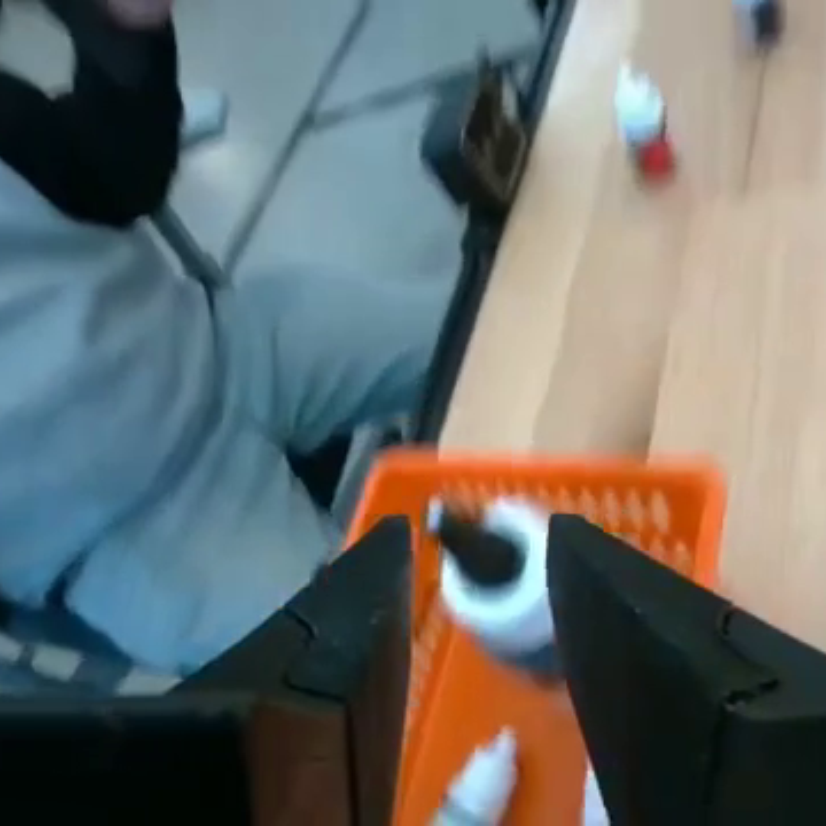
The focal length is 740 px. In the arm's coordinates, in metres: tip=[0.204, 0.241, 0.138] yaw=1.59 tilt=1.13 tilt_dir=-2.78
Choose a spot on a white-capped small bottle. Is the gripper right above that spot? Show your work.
White-capped small bottle: pixel (496, 572)
Going straight down, the gripper lands at: (746, 745)
Offset right in the picture ≈ -0.018 m
Offset up in the picture ≈ 0.014 m
Picture right, in the arm's axes = (cos(yaw), sin(yaw)) = (cos(1.59), sin(1.59)) = (-0.019, 1.000)
Picture up, in the arm's axes = (-sin(yaw), cos(yaw)) = (-1.000, -0.019)
Move = offset right × picture right + offset up × picture up = -0.018 × (-0.019, 1.000) + 0.014 × (-1.000, -0.019) = (-0.014, -0.018) m
Target = tip + move = (0.204, 0.241) + (-0.014, -0.018) = (0.190, 0.223) m
Distance to move = √((-0.014)² + (-0.018)²) = 0.023 m
Lined up (within 0.02 m)? 0.023 ≥ 0.02, so no
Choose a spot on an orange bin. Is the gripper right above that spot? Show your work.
Orange bin: pixel (540, 478)
Going straight down, the gripper lands at: (746, 745)
Offset right in the picture ≈ -0.026 m
Offset up in the picture ≈ 0.067 m
Picture right, in the arm's axes = (cos(yaw), sin(yaw)) = (cos(1.59), sin(1.59)) = (-0.019, 1.000)
Picture up, in the arm's axes = (-sin(yaw), cos(yaw)) = (-1.000, -0.019)
Move = offset right × picture right + offset up × picture up = -0.026 × (-0.019, 1.000) + 0.067 × (-1.000, -0.019) = (-0.067, -0.027) m
Target = tip + move = (0.204, 0.241) + (-0.067, -0.027) = (0.137, 0.214) m
Distance to move = √((-0.067)² + (-0.027)²) = 0.072 m
Lined up (within 0.02 m)? 0.072 ≥ 0.02, so no
